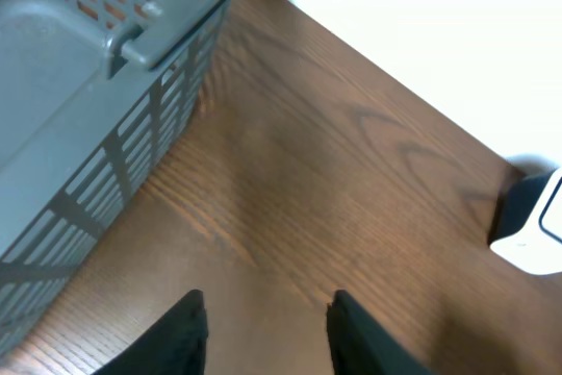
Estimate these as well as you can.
**Question:** Would moving the gripper 10 centimetres in its pointing direction leave it still before the grey basket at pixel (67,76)? Yes or no?
**Answer:** yes

**Question:** What is the vertical displacement of the grey basket from the gripper axis in the end effector's frame (centimetres)? Positive means up.
**Answer:** 2.2

**Question:** Is the grey basket to the gripper's left or to its right?
**Answer:** left

